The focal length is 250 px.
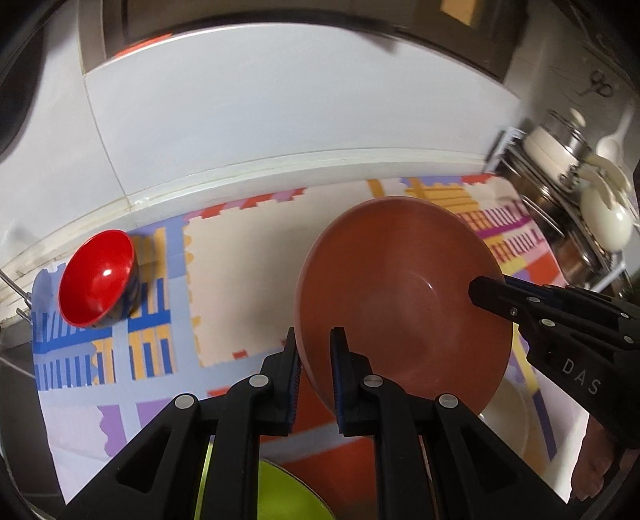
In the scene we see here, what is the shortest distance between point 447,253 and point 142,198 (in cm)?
35.8

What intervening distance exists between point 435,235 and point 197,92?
0.880 ft

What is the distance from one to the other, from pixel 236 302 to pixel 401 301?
180 millimetres

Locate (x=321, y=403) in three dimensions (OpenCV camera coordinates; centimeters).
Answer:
(0.3, 12.7, 21.4)

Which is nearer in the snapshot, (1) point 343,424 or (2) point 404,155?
(1) point 343,424

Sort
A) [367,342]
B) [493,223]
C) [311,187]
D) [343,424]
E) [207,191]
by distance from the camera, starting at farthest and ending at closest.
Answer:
[493,223]
[311,187]
[207,191]
[367,342]
[343,424]

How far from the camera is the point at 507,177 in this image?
1.354ft

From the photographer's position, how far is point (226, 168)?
0.955 feet

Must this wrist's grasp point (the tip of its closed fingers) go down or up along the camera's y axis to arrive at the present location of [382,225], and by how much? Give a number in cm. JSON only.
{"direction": "up", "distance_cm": 6.2}

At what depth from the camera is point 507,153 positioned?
1.248ft

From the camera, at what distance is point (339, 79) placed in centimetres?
23.1

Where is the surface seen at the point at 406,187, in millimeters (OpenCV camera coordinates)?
(151, -145, 383)

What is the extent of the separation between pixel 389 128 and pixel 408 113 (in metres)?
0.04

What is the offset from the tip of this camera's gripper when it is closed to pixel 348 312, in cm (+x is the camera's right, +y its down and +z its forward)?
(1.8, -1.2, 0.8)

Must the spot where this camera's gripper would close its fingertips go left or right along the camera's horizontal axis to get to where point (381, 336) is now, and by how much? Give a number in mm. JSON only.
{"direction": "right", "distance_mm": 39}

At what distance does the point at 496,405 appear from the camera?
215 mm

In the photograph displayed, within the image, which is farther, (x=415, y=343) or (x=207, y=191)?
(x=207, y=191)

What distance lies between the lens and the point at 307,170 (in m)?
0.33

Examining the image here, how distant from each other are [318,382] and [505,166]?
1.996ft

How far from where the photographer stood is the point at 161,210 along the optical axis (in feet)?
0.93

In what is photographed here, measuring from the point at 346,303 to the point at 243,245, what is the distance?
0.639ft

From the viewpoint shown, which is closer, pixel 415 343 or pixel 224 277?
pixel 415 343

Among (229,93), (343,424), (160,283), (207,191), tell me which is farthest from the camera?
(207,191)

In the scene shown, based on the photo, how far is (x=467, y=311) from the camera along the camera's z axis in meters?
0.14

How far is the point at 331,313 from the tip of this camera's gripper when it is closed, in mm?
15

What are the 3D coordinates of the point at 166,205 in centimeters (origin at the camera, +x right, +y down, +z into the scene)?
(-20.5, -9.0, 28.0)

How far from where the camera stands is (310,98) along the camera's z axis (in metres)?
0.25
